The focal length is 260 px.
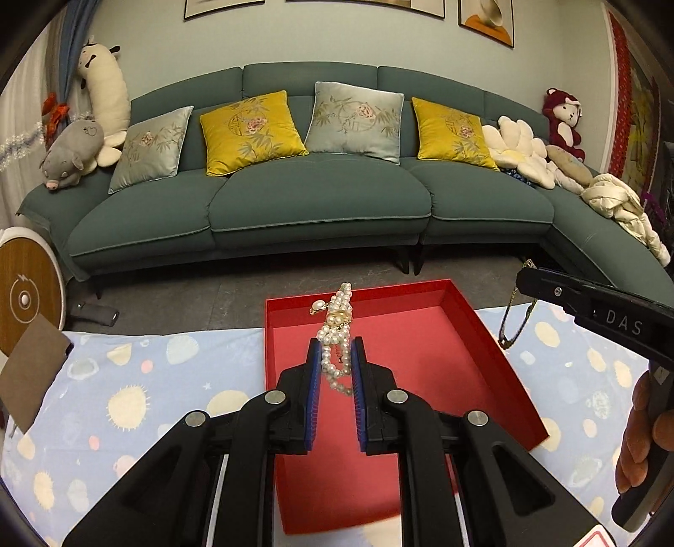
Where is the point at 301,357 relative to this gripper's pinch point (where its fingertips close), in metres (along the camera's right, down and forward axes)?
(-0.041, 0.049, 0.156)

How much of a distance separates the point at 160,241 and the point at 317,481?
803 mm

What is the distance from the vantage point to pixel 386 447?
2.46 inches

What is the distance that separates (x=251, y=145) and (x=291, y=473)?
1.05m

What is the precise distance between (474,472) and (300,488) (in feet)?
0.64

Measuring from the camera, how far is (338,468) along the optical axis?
19.1 centimetres

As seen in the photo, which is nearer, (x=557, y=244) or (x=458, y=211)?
(x=458, y=211)

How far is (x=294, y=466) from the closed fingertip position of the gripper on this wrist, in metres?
0.15

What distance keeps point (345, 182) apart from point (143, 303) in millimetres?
930

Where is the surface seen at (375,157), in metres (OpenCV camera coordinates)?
(0.157, -0.533, 1.018)

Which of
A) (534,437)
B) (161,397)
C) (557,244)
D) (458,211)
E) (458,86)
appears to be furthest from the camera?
(458,86)

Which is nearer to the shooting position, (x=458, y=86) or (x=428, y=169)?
(x=428, y=169)

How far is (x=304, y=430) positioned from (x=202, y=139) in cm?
128.2

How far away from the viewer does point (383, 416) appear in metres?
0.07

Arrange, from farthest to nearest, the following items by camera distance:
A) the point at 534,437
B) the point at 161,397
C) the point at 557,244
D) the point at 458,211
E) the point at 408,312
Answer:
the point at 557,244 > the point at 458,211 > the point at 408,312 > the point at 161,397 > the point at 534,437

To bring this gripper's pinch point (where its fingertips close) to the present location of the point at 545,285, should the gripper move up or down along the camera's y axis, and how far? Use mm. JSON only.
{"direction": "up", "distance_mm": 33}

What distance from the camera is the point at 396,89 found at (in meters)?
1.08

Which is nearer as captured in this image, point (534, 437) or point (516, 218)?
point (534, 437)

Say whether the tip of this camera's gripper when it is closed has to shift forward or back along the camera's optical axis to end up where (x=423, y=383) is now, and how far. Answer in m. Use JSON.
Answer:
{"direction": "forward", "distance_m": 0.132}

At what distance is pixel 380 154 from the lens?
1.01m

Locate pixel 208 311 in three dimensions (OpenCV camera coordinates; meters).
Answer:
(-0.470, 0.104, 0.859)

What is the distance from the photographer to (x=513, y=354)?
0.28 meters

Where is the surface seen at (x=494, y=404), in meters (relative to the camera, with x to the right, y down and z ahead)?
(0.176, 0.137, 0.232)

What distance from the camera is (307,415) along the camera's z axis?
0.235 feet

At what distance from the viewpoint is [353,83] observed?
3.475 ft

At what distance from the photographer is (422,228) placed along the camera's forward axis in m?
0.84
